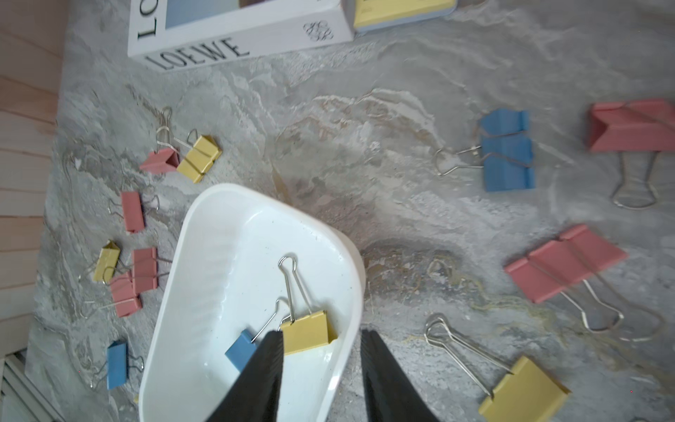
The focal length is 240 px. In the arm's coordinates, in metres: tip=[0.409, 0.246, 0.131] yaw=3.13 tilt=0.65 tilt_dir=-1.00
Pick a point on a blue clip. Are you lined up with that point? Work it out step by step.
Blue clip: at (507, 154)
Spot straight below the gripper: (359, 301)
Error right in the image ≈ 0.092 m
Error up in the image ≈ 0.090 m
Image right, in the arm's axes = (cos(yaw), sin(yaw)) = (cos(3.13), sin(3.13)) = (-1.000, 0.012)
Image up, in the arm's axes = (-sin(yaw), cos(yaw)) = (-0.012, -1.000)
Move = error right × image right + error up × image up = 0.092 × (-1.000, 0.012) + 0.090 × (-0.012, -1.000) = (-0.093, -0.089) m
Target = tip + move = (0.409, 0.246) + (-0.093, -0.089) = (0.316, 0.157) m
Distance to move = √((-0.093)² + (-0.089)²) = 0.129 m
Lined up (within 0.02 m)? 0.129 ≥ 0.02, so no
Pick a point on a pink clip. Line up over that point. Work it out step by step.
Pink clip: at (160, 163)
Spot straight below the gripper: (359, 301)
Error right in the image ≈ -0.270 m
Error up in the image ≈ 0.116 m
Image right, in the arm's axes = (cos(yaw), sin(yaw)) = (cos(3.13), sin(3.13)) = (-1.000, 0.012)
Image up, in the arm's axes = (-sin(yaw), cos(yaw)) = (-0.012, -1.000)
Move = error right × image right + error up × image up = -0.270 × (-1.000, 0.012) + 0.116 × (-0.012, -1.000) = (0.269, -0.119) m
Target = tip + move = (0.409, 0.246) + (0.269, -0.119) = (0.678, 0.127) m
Distance to move = √(0.269² + (-0.119)²) = 0.294 m
Lined up already (within 0.02 m)? 0.294 ≥ 0.02, so no
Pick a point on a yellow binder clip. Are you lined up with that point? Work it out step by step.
Yellow binder clip: at (528, 396)
Spot straight below the gripper: (359, 301)
Error right in the image ≈ 0.099 m
Error up in the image ≈ -0.058 m
Image right, in the arm's axes = (cos(yaw), sin(yaw)) = (cos(3.13), sin(3.13)) = (-1.000, 0.012)
Image up, in the arm's axes = (-sin(yaw), cos(yaw)) = (-0.012, -1.000)
Move = error right × image right + error up × image up = 0.099 × (-1.000, 0.012) + (-0.058) × (-0.012, -1.000) = (-0.098, 0.059) m
Target = tip + move = (0.409, 0.246) + (-0.098, 0.059) = (0.311, 0.305) m
Distance to move = √((-0.098)² + 0.059²) = 0.114 m
Lined up (within 0.02 m)? 0.114 ≥ 0.02, so no
